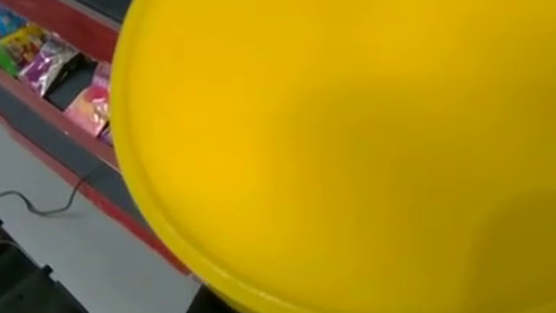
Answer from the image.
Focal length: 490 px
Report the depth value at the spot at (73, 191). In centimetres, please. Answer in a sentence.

Measured from the camera, the spot at (73, 191) is 147.5 cm away.

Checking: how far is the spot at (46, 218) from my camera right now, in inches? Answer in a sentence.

Looking through the camera, the spot at (46, 218) is about 56.9 in away.

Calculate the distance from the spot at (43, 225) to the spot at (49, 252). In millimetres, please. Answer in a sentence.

The spot at (43, 225) and the spot at (49, 252) sit about 88 mm from each other.

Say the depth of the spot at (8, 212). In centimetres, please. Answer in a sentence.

The z-distance from the camera to the spot at (8, 212) is 148.0 cm.

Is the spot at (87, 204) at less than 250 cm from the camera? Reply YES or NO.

YES

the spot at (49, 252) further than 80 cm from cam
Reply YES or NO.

YES

